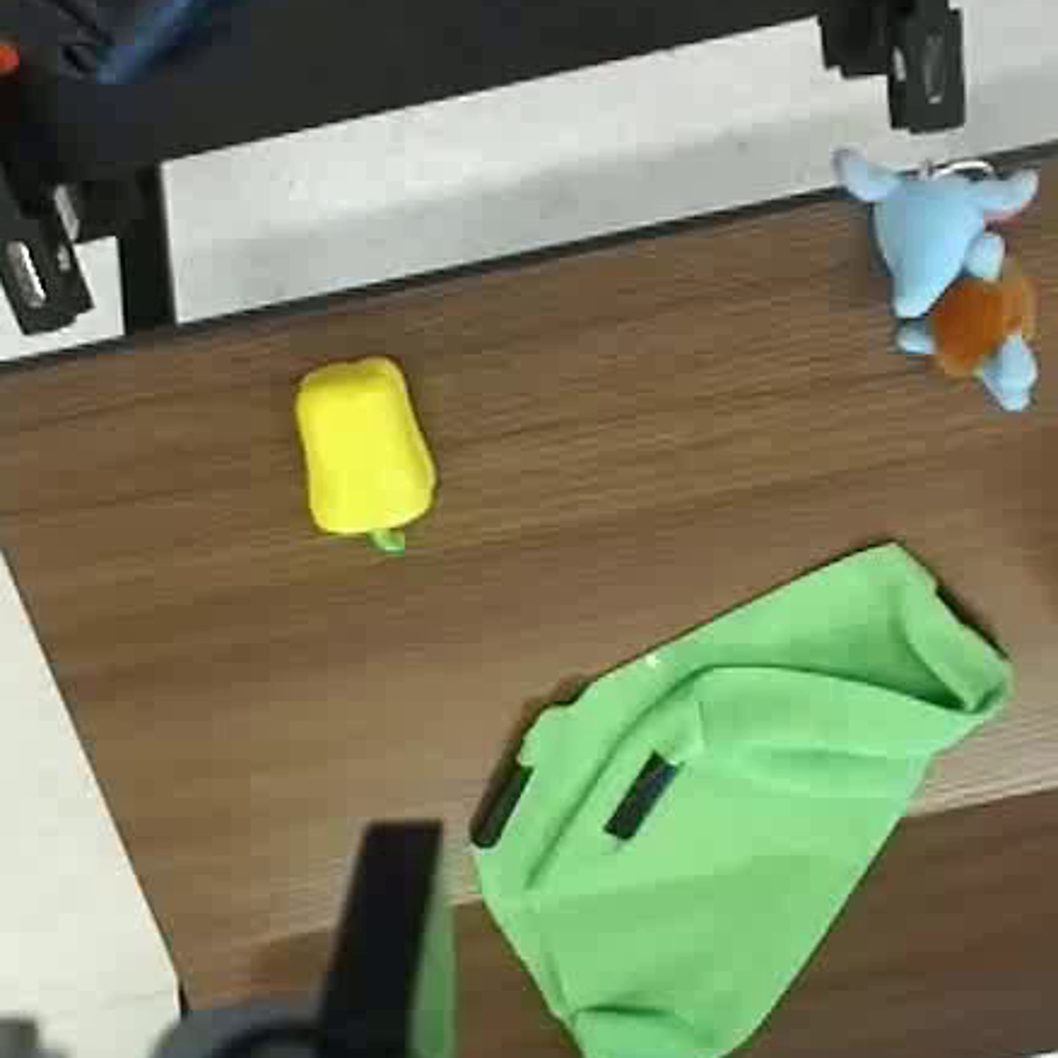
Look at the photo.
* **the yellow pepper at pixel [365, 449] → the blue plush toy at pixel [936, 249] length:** 21.5 cm.
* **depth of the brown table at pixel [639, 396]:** 67.4 cm.
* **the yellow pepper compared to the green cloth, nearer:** The yellow pepper.
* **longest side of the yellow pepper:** 7.0 cm.
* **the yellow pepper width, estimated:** 4.7 cm.
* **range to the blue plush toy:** 61.3 cm.
